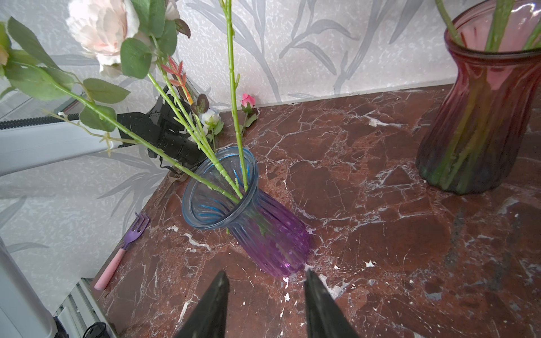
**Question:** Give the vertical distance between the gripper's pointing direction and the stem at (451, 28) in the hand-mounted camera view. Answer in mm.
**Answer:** up 119

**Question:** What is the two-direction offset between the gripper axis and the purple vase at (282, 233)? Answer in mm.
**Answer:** right 31 and down 111

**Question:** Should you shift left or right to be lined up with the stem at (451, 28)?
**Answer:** right

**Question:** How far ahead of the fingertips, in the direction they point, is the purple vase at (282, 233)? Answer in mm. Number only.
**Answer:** 145

